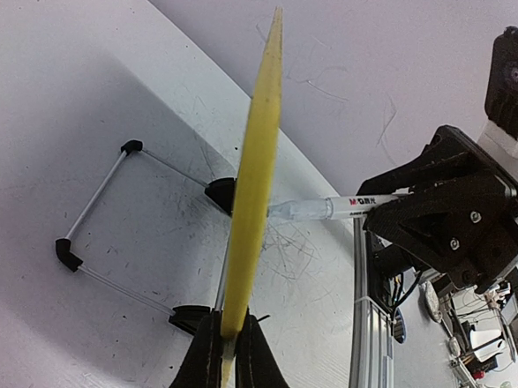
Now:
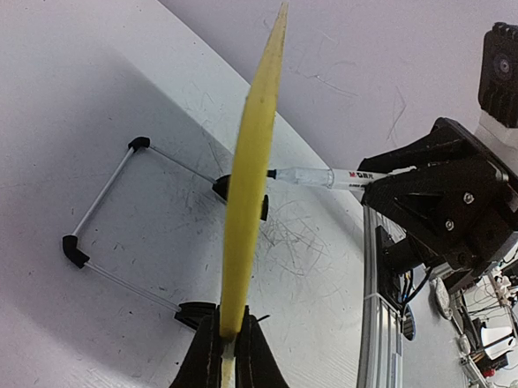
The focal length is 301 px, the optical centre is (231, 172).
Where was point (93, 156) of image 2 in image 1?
[86, 159]
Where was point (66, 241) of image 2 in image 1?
[59, 244]
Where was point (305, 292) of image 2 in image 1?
[297, 295]
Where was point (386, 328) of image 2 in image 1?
[377, 331]
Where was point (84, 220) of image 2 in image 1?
[77, 224]
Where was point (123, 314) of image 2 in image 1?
[117, 318]
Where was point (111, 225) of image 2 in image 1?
[104, 228]
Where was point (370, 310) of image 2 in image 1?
[360, 314]
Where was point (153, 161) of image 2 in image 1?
[145, 165]
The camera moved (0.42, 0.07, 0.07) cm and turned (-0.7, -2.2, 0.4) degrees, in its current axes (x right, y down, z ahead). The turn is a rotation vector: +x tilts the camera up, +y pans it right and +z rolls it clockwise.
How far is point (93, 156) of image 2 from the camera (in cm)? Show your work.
Match in image 1: (86, 159)
Lens distortion: too large to triangulate
Estimated depth ≈ 26.1 cm
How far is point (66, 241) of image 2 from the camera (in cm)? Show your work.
Match in image 1: (59, 244)
Lens distortion: too large to triangulate
Estimated depth ≈ 19.5 cm
